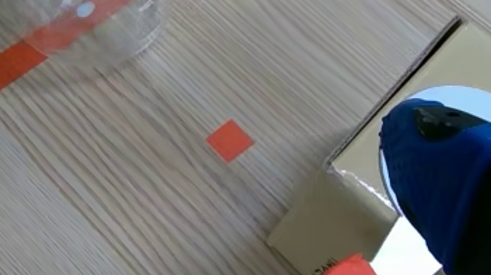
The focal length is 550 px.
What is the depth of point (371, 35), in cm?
34.1
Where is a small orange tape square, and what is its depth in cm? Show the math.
Pixel: (229, 139)
Edge pixels: (217, 129), (242, 153)
Apparent span = sqrt((242 - 217)^2 + (153 - 129)^2) = 35 px
True span ≈ 1.9 cm
Depth = focal length * true span / apparent span = 550 * 1.9 / 35 = 29.9 cm
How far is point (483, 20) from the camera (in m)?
0.355
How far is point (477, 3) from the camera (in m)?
0.362
